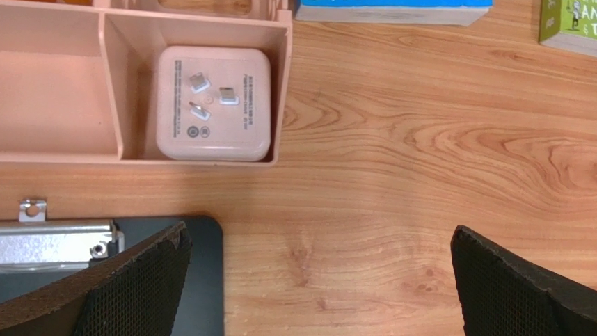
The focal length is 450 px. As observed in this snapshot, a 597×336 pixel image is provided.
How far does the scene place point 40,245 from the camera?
26.5 centimetres

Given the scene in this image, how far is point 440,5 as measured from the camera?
0.294 m

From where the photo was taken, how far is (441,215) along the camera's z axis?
0.312 m

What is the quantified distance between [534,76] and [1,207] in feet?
1.212

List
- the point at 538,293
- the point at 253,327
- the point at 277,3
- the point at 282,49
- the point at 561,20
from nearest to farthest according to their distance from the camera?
the point at 538,293, the point at 282,49, the point at 277,3, the point at 253,327, the point at 561,20

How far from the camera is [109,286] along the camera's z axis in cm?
9.5

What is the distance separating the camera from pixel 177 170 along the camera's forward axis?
28.6cm

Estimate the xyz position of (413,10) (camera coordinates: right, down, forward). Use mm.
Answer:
(77, -104, 298)

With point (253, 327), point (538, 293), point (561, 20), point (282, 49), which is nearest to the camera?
point (538, 293)

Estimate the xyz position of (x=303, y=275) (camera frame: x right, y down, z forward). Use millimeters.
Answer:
(3, 70, 293)

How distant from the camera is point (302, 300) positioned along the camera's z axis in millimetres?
292

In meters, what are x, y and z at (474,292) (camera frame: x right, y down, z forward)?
(0.049, 0.035, 0.122)

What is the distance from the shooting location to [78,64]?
0.255 m

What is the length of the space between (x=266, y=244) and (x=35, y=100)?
0.154m

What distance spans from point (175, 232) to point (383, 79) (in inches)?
8.53

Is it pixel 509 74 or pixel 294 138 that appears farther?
pixel 509 74

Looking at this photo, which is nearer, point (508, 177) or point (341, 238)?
point (341, 238)

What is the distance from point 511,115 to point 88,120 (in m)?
0.284

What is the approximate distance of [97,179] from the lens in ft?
0.912

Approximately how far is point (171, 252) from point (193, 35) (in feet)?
0.425

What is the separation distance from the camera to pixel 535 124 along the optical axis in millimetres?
331

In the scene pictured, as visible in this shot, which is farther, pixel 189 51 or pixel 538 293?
pixel 189 51

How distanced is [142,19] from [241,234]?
140mm
